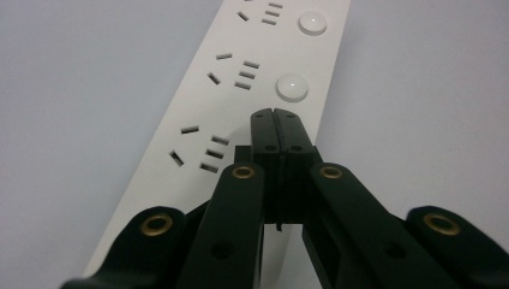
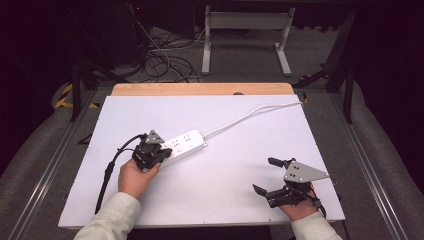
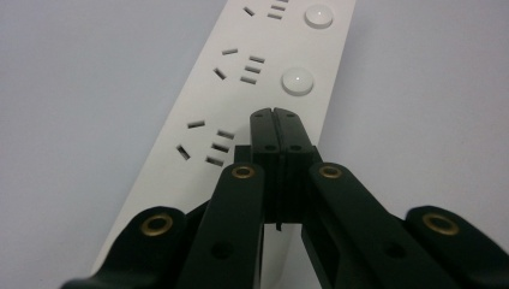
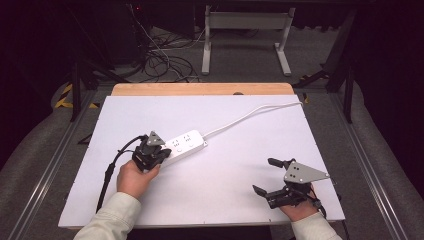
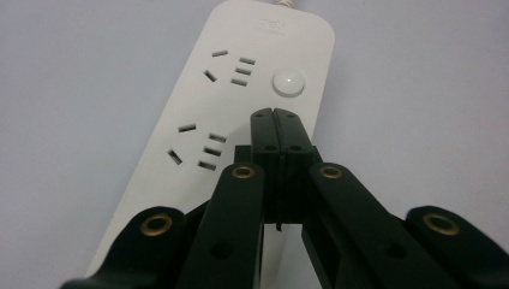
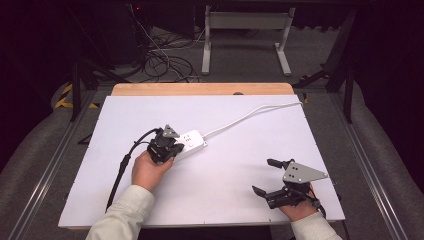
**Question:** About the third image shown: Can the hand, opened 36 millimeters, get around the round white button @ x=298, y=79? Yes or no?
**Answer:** Yes

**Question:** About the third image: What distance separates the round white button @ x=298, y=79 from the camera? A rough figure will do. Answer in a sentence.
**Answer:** The photo places the round white button @ x=298, y=79 at a depth of 124 millimeters.

